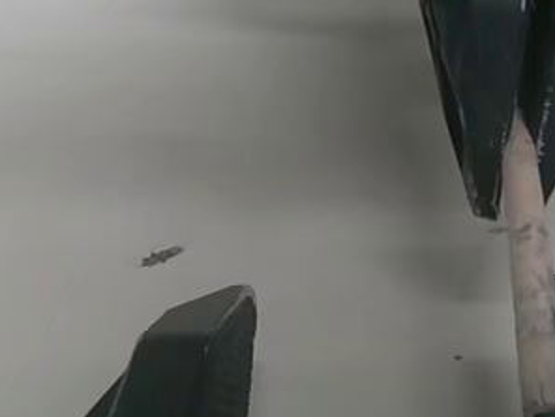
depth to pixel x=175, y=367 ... 7 cm
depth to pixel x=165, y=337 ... 8 cm
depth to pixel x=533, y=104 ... 10 cm
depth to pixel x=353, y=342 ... 11 cm
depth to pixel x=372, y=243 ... 12 cm
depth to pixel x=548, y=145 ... 10 cm
